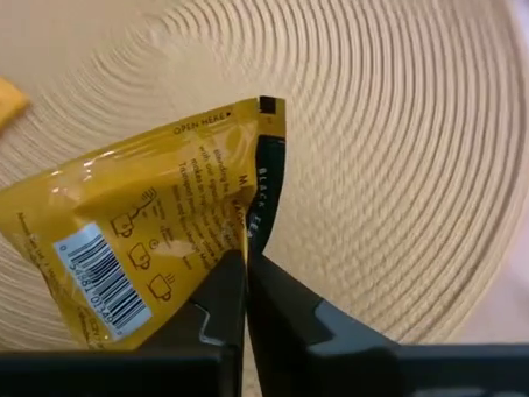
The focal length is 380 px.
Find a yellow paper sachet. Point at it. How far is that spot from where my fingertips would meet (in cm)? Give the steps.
Where the fingertips would meet: at (251, 273), depth ~ 10.9 cm
Yellow paper sachet: at (125, 221), depth ~ 10.2 cm
Ahead = object depth - fingertip depth = 10.2 - 10.9 = -0.7 cm
Right of the fingertips ~ -3.5 cm
Down from the fingertips ~ -1.5 cm
Straight-line distance = sqrt(ahead**2 + right**2 + down**2) = sqrt((-0.7)**2 + (-3.5)**2 + (-1.5)**2) = 3.9 cm
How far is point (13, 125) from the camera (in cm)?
17.0
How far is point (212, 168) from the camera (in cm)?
10.2
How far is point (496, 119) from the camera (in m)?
0.18
